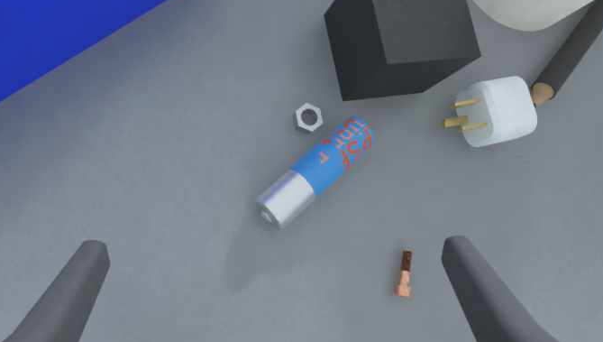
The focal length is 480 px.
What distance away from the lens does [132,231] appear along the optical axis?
0.205 m

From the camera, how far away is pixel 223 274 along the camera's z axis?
21.4cm

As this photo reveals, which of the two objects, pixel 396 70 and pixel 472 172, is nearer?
pixel 396 70

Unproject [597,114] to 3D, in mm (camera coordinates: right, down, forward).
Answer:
(182, -35, 303)

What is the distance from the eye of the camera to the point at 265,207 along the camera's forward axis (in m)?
0.209

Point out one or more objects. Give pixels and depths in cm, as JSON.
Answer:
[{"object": "marker", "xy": [576, 46], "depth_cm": 29.0}, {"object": "nut", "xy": [312, 113], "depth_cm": 23.9}, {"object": "bolt", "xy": [404, 275], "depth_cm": 23.5}, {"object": "battery", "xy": [315, 172], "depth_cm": 21.7}, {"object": "plug", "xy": [494, 111], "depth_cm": 24.4}, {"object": "cube", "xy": [399, 28], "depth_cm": 20.9}]

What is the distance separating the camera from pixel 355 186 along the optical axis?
24.3 cm

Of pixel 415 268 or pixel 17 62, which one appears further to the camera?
pixel 415 268

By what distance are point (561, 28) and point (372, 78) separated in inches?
6.51

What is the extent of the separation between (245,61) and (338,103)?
5.2 cm

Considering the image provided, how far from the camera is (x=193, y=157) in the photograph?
0.219 meters

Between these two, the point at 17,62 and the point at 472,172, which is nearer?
the point at 17,62

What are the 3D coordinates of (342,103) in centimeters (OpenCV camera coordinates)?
(2.1, -3.5, 24.9)

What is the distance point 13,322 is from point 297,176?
13.1 cm

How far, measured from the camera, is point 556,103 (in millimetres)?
294

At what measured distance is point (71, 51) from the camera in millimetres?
206

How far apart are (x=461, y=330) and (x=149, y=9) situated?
0.727 ft

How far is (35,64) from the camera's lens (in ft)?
0.633
